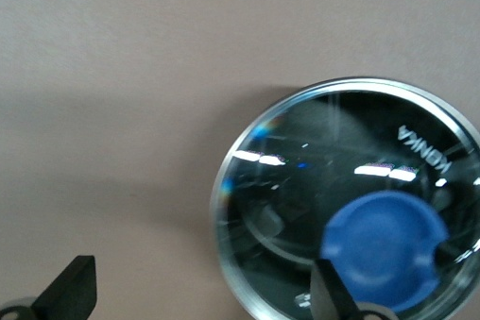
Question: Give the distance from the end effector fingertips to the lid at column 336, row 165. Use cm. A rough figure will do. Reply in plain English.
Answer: The gap is 11 centimeters.

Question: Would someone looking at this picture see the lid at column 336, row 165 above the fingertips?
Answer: Yes.

